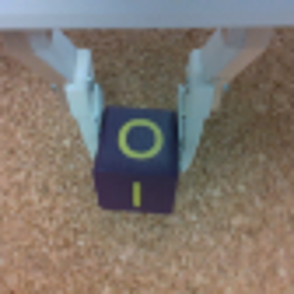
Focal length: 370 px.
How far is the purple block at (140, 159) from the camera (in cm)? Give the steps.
True size: about 3.5 cm
Endpoints: (96, 159), (176, 159)
Size in the image = 176 - 96 = 80 px
Depth = focal length * true size / size in the image = 370 * 3.5 / 80 = 16.2 cm
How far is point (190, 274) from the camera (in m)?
0.183
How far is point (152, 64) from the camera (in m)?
0.217
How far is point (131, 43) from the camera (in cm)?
22.1
